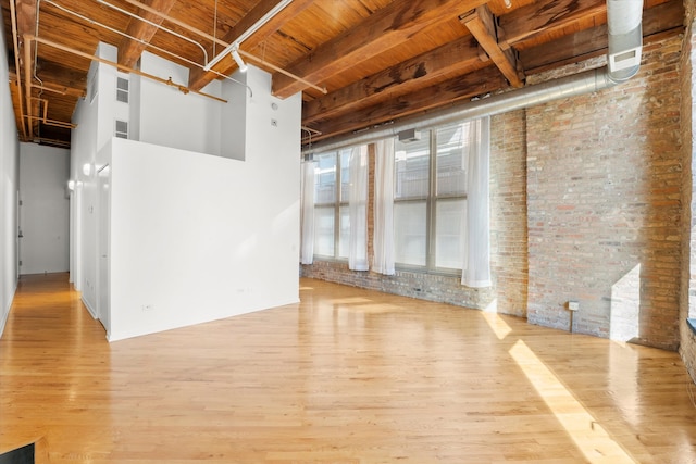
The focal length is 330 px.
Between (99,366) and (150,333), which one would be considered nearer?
(99,366)

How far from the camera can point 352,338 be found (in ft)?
13.2

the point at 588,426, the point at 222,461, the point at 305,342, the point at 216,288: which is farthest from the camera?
the point at 216,288

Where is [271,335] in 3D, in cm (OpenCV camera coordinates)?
(-94, 127, 408)

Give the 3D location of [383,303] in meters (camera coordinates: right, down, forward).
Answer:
(0.63, 1.27, 5.90)

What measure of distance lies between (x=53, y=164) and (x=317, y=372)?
10.0 m

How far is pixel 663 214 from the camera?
12.2ft

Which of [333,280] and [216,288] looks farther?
[333,280]

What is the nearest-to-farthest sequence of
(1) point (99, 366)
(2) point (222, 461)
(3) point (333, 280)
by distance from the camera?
(2) point (222, 461), (1) point (99, 366), (3) point (333, 280)

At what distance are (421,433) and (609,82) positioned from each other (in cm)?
431

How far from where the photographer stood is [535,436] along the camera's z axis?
213 cm

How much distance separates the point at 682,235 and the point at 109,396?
560 centimetres

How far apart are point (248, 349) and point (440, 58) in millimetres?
4356

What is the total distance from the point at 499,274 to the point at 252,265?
3.88 m

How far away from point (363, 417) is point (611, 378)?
2.35m

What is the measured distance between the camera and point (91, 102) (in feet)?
16.7

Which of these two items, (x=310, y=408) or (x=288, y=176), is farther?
(x=288, y=176)

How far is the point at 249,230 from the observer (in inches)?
203

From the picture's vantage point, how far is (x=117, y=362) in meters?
3.18

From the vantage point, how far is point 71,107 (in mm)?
6801

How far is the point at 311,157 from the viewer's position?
25.6ft

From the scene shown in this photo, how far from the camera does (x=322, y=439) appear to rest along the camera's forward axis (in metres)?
2.06

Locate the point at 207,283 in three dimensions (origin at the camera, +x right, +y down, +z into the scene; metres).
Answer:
(-1.97, 0.72, 4.66)
